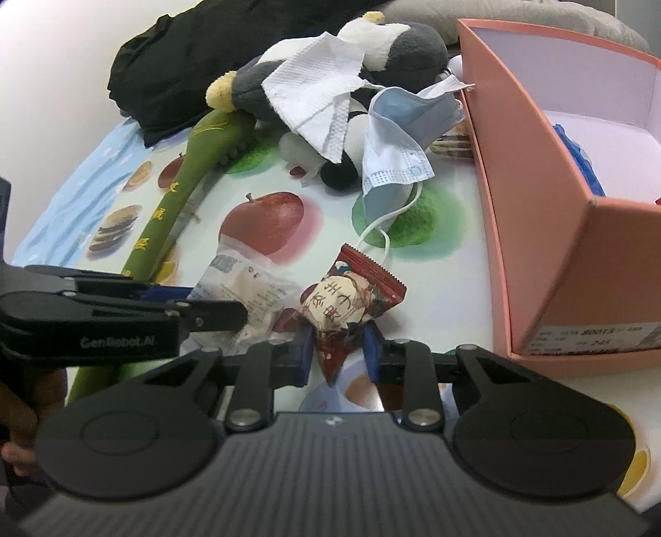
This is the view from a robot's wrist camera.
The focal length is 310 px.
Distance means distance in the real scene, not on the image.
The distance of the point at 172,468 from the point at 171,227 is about 0.279 metres.
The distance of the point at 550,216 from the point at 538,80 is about 0.331 metres.
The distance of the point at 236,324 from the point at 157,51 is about 0.610 metres.
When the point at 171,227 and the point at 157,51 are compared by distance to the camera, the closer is the point at 171,227.
